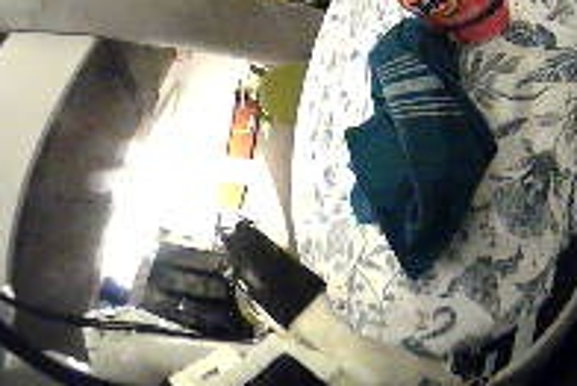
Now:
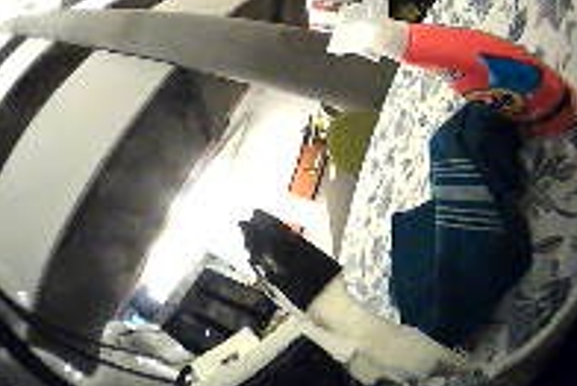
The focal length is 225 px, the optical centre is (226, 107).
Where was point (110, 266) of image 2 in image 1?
[69, 263]
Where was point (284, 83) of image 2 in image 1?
[212, 43]
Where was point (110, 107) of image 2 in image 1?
[33, 92]
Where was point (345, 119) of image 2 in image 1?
[274, 74]
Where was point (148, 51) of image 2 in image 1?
[69, 26]
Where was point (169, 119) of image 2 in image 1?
[98, 96]
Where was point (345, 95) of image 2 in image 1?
[274, 49]
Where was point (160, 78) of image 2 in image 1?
[84, 54]
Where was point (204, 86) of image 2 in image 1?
[130, 60]
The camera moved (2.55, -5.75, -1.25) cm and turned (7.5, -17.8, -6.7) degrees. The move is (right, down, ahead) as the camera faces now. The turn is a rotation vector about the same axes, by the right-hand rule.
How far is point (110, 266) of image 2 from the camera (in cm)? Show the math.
Match in image 1: (69, 263)
Lens distortion: too large to triangulate
Depth ≈ 212.2 cm
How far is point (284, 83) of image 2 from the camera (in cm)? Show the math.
Match in image 1: (212, 43)
Lens distortion: small
Corrected for the turn = (212, 43) rotated by (-7.5, 17.8, 6.7) degrees = (288, 75)
Shift in y = 75 − 83 = -8 px, too small to triangulate
Depth ≈ 182.0 cm
